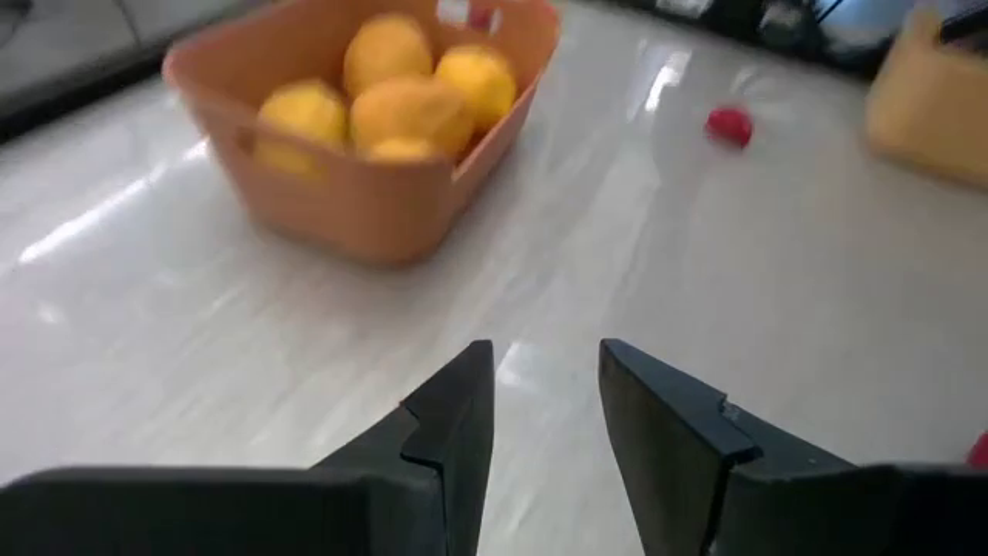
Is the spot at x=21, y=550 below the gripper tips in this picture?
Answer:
Yes.
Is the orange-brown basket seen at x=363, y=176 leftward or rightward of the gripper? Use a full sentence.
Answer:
With the gripper as reference, the orange-brown basket seen at x=363, y=176 sits to the left.
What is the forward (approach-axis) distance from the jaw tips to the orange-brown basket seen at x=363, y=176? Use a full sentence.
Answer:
Only counting the approach direction, the orange-brown basket seen at x=363, y=176 is forward of the fingertip plane by 11.6 cm.
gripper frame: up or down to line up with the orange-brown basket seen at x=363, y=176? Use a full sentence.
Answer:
To aim directly at the orange-brown basket seen at x=363, y=176, the end effector must shift, in its own frame, up.
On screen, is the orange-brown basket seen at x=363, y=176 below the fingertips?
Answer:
No.
